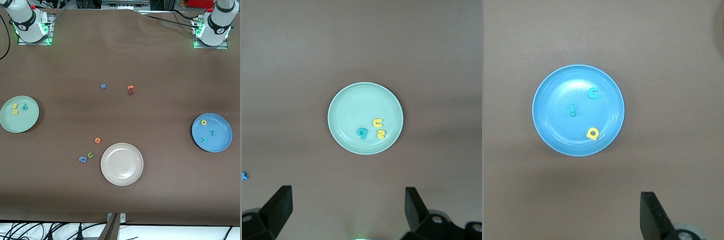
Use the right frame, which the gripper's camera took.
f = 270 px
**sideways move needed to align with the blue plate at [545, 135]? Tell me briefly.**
Looks like 6.2 cm left.

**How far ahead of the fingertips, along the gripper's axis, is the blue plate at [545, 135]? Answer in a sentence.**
That'd be 41.8 cm.

